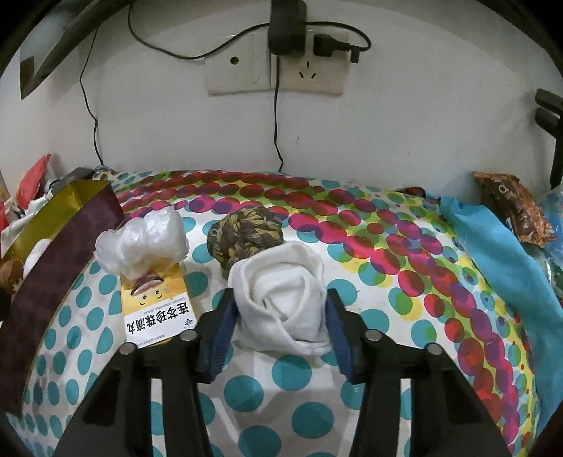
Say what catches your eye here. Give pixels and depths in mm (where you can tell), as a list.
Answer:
- dotted tablecloth (303,415): 94 mm
- rolled white cloth (281,299): 91 mm
- knotted brown-and-tan rope ball (246,228)
- gold-lined box (53,246)
- crumpled clear plastic bag (140,242)
- yellow-and-white medicine box (155,309): 110 mm

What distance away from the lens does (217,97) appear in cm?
21.4

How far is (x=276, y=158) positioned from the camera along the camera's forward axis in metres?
0.265

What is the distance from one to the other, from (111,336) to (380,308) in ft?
0.663

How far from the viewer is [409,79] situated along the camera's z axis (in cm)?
15.5

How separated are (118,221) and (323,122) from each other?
0.878 feet

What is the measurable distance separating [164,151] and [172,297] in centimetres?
26.1

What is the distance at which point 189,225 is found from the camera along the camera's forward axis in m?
0.206

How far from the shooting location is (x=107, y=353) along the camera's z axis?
0.109 meters

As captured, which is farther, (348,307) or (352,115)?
(352,115)

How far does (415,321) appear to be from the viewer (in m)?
0.130

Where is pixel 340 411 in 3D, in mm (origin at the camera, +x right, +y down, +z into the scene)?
(34, 93, 94)

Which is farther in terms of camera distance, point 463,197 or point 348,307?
point 463,197

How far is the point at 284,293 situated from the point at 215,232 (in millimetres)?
70

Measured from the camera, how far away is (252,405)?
98 mm

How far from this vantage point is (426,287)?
150 millimetres

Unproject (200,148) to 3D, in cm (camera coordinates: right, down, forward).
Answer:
(-11.0, -13.6, 26.8)

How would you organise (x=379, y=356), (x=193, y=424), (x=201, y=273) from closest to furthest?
(x=193, y=424), (x=379, y=356), (x=201, y=273)
